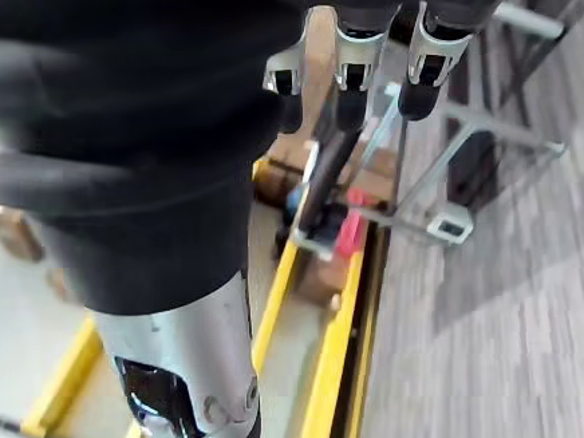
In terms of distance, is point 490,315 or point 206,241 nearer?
point 206,241

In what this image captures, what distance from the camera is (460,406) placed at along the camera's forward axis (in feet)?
4.107

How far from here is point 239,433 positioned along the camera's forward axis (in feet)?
0.516

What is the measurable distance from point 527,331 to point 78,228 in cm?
125.0

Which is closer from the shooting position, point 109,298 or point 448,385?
point 109,298

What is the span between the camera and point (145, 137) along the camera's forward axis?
0.071 metres

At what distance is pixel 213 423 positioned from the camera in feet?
0.479

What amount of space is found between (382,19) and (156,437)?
170mm

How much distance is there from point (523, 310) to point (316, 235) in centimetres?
70.3

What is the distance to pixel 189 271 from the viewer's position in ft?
0.313

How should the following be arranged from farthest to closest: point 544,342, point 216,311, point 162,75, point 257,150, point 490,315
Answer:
point 490,315, point 544,342, point 216,311, point 257,150, point 162,75

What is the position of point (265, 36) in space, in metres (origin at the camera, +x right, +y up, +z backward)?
(-0.004, 0.026, -0.058)

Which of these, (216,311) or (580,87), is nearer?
(216,311)

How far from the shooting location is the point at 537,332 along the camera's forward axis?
105.5 centimetres

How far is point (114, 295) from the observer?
97 millimetres

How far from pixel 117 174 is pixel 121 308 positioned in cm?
4.5

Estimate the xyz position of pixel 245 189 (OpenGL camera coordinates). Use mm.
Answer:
(-11, 7, -100)

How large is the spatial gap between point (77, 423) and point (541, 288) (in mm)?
1904

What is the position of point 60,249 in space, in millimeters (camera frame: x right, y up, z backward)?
(-50, -7, -87)

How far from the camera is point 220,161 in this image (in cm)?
7.5

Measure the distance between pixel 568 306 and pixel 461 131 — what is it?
567 millimetres

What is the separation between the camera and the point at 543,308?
3.488 ft

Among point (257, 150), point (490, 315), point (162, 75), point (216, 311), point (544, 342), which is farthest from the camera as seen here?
point (490, 315)
